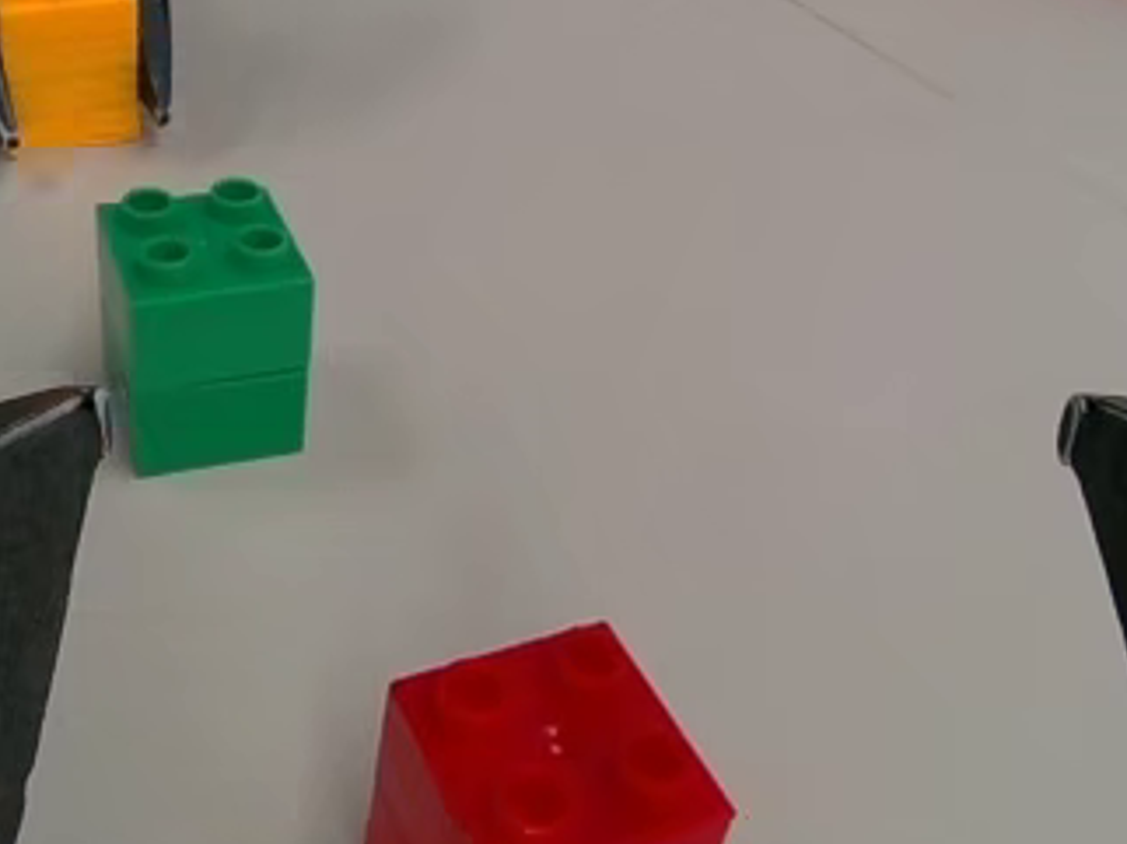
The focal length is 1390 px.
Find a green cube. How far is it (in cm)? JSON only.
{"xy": [208, 327], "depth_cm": 22.7}
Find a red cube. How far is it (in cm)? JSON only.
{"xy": [551, 838], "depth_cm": 15.5}
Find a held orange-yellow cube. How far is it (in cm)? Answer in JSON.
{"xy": [64, 33], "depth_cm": 31.1}
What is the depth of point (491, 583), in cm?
23.3
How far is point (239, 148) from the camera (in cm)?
33.8
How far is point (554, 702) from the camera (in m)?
0.171
